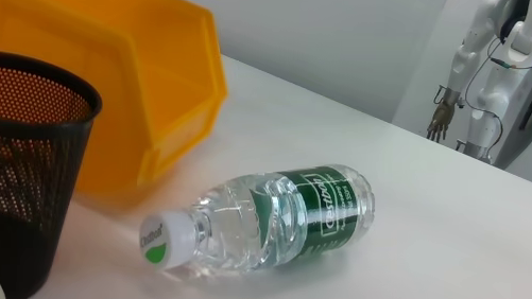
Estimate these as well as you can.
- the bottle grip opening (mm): 57
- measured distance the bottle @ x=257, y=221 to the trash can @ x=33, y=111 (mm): 142
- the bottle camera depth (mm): 390
